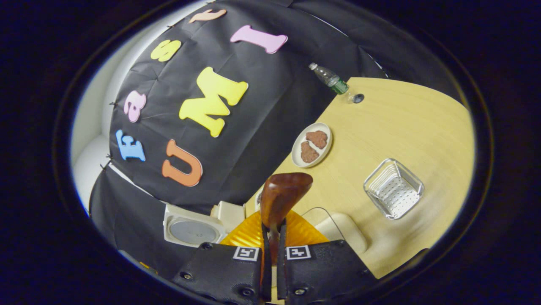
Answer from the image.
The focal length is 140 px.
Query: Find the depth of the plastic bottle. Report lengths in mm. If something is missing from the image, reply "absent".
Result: Around 362 mm
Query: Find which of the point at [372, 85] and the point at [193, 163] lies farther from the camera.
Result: The point at [193, 163]
